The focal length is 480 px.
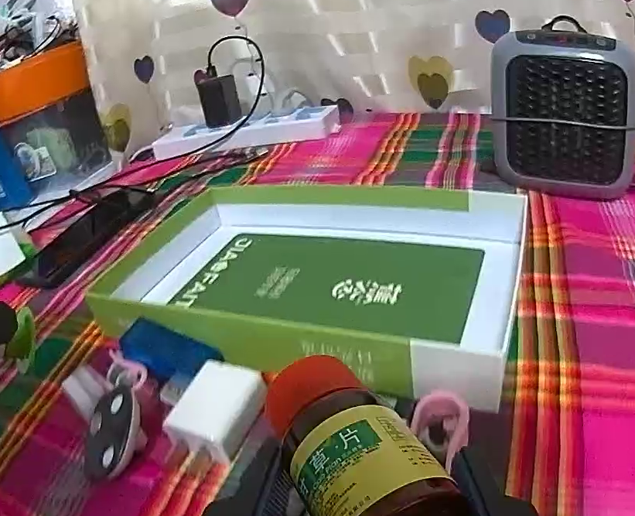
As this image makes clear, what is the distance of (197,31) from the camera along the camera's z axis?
63.9cm

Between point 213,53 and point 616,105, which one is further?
point 213,53

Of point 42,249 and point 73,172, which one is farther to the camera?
point 73,172

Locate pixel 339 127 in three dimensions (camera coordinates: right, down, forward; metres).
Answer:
(0.026, -0.165, 0.585)

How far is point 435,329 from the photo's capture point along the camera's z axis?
233 mm

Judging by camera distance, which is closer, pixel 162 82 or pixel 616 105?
pixel 616 105

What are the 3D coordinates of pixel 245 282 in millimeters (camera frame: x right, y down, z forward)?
(-46, 15, 304)

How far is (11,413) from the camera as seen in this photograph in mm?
240

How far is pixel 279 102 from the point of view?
23.50 inches

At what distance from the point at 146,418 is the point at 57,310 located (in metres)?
0.171

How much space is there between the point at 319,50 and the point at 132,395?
0.538m

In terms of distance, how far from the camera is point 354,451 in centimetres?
9.3

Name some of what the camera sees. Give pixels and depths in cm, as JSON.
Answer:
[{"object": "brown medicine bottle", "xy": [369, 478], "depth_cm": 8.7}, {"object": "open green box", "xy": [307, 292], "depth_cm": 28.0}]

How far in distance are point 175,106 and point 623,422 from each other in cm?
74.1

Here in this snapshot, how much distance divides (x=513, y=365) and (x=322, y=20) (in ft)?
1.739

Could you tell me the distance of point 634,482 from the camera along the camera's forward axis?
0.447 feet

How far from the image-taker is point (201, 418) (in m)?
0.188

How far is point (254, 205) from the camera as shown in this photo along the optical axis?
1.192ft
